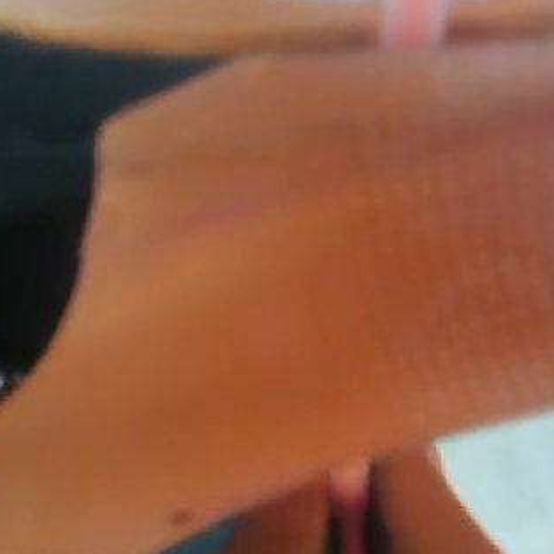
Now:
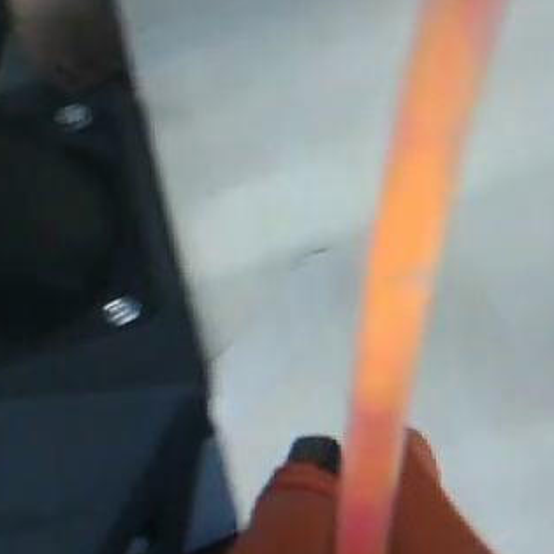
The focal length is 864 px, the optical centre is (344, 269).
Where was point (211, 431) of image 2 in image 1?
out of view
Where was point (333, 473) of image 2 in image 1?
on the gripper
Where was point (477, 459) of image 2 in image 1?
out of view
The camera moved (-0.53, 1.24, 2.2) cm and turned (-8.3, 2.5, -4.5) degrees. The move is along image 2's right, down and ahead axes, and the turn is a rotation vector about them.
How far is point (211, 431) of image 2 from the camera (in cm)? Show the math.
In image 1: out of view, so can't triangulate
Depth by eye ≈ 30.1 cm
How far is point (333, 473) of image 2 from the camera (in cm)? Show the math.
In image 1: it moves with the camera, so can't triangulate
Depth by eye ≈ 10.0 cm
